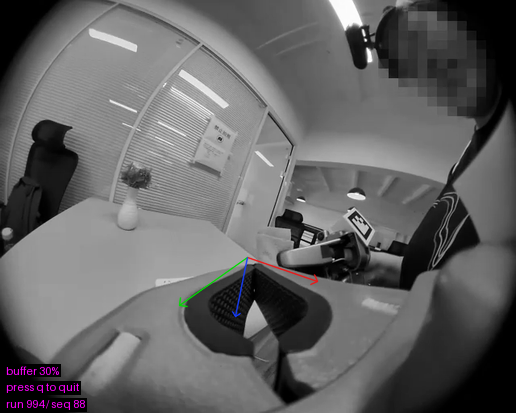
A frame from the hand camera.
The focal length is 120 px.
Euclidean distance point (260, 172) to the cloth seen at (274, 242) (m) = 2.28
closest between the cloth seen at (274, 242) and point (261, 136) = cloth seen at (274, 242)
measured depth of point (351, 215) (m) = 0.19
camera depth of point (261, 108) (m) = 1.42
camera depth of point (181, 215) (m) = 1.03
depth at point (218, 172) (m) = 1.23
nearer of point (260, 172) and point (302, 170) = point (260, 172)
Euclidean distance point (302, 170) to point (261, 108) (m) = 3.32
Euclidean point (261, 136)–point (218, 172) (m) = 1.16
